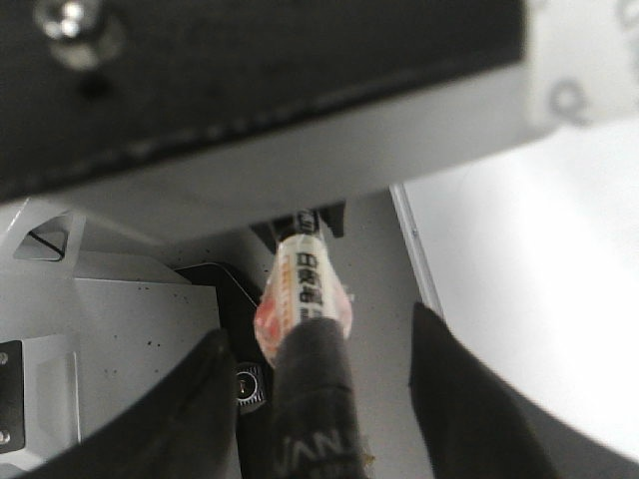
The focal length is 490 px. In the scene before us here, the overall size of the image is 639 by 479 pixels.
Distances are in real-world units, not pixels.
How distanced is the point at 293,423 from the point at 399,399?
1027mm

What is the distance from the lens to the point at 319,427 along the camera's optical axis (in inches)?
3.64

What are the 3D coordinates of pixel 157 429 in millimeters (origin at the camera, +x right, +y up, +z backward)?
(-23, -30, -73)

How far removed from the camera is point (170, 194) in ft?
0.268

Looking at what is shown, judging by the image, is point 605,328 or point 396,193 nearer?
point 605,328

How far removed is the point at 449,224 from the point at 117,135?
36.6 centimetres

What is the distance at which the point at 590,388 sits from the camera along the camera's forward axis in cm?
31.3

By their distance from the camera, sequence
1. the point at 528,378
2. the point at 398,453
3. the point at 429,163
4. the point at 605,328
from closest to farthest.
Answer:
the point at 429,163
the point at 605,328
the point at 528,378
the point at 398,453

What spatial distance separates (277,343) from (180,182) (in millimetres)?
68

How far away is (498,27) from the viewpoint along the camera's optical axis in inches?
2.72

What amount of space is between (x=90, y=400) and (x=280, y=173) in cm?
56.0

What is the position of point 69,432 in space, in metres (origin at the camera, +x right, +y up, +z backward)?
(-0.249, -0.206, -0.500)

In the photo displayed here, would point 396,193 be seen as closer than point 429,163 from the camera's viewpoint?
No

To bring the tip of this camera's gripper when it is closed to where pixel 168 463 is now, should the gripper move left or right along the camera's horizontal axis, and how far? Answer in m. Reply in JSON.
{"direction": "left", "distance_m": 0.024}

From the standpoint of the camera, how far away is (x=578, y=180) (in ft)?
1.046

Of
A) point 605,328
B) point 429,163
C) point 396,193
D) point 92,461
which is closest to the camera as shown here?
point 92,461

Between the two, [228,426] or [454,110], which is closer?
[454,110]

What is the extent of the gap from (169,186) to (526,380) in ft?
1.126

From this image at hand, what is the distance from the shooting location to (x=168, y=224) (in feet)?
0.298

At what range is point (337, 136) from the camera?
7.6cm

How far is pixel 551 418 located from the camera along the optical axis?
75mm

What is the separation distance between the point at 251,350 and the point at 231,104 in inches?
37.21

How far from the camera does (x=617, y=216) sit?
11.77 inches

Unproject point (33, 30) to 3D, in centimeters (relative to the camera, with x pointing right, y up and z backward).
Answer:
(-4.0, 2.8, -7.1)

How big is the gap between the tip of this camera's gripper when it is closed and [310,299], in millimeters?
22

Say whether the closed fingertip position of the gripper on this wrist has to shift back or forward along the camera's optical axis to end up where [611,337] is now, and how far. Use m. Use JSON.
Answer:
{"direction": "forward", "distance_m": 0.185}

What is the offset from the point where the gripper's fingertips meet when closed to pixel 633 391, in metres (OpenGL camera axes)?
(0.184, -0.065, -0.175)
